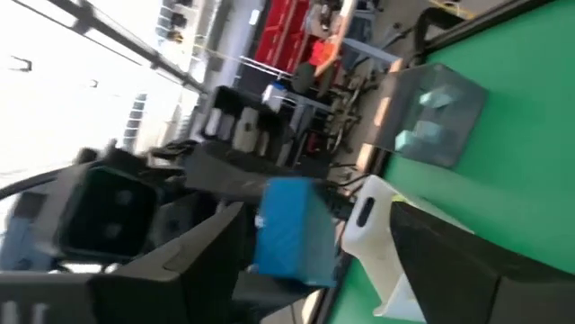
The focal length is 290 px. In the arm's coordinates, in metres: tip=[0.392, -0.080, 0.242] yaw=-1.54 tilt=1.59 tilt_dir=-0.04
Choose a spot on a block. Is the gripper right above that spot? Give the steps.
Block: pixel (289, 228)
Spot straight below the gripper: (316, 213)
Offset right in the picture: about -0.002 m
Offset up in the picture: about -0.014 m
Picture right, in the arm's axes = (cos(yaw), sin(yaw)) = (cos(-1.54), sin(-1.54)) = (0.031, -1.000)
Picture up, in the arm's axes = (-sin(yaw), cos(yaw)) = (1.000, 0.031)
Move = offset right * picture right + offset up * picture up = -0.002 * (0.031, -1.000) + (-0.014) * (1.000, 0.031) = (-0.014, 0.002) m
New position = tip + move = (0.392, -0.080) + (-0.014, 0.002) = (0.378, -0.078) m
Length of the move = sqrt((-0.014)^2 + 0.002^2) = 0.014 m
Lined up (within 0.02 m)? 0.014 < 0.02, so yes
